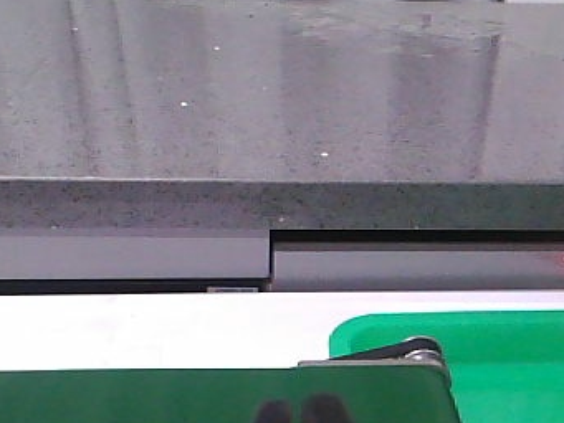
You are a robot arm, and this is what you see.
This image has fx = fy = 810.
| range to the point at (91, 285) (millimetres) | 608 |
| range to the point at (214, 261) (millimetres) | 601 |
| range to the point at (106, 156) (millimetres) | 600 |
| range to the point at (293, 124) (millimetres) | 674 |
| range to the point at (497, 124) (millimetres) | 687 |
